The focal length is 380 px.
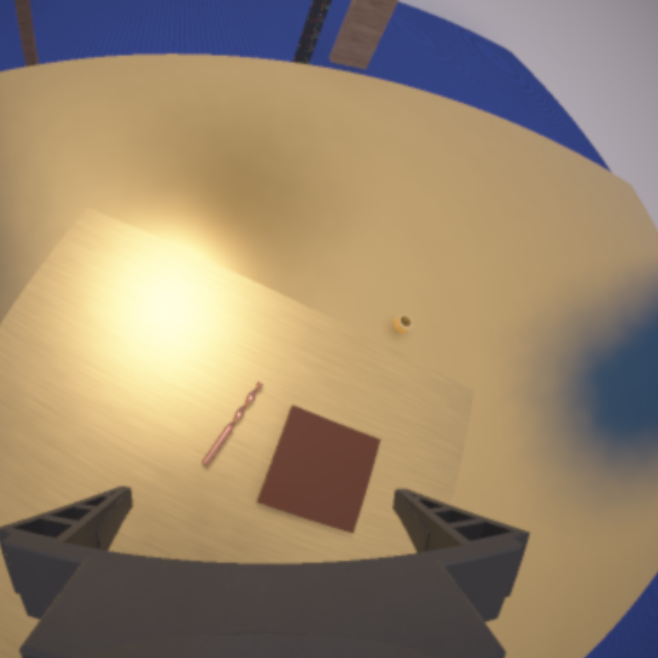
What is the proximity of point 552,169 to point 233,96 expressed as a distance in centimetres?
53.5

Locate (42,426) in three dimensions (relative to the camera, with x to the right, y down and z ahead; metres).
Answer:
(-0.159, 0.055, 0.167)

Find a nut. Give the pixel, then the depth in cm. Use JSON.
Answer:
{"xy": [407, 322], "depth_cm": 28.6}

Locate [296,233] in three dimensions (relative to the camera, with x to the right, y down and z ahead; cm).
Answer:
(-2.4, -7.3, 28.6)

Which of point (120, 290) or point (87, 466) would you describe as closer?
point (87, 466)

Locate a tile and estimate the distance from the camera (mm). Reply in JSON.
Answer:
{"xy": [320, 471], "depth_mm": 213}

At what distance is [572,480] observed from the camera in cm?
29.6

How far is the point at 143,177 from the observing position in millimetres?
259

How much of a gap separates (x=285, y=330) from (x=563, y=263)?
38.6 centimetres

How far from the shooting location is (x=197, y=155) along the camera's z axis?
0.939 feet

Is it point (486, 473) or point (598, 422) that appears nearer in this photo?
point (486, 473)

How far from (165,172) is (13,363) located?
0.609 ft

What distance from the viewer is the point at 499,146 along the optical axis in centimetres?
49.6

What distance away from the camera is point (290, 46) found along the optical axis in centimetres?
190.9

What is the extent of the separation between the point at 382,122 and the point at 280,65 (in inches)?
5.75

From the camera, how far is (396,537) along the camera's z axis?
218mm

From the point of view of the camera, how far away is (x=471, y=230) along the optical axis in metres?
0.371

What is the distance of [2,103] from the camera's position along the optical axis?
0.240 m

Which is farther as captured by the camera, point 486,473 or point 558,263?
point 558,263
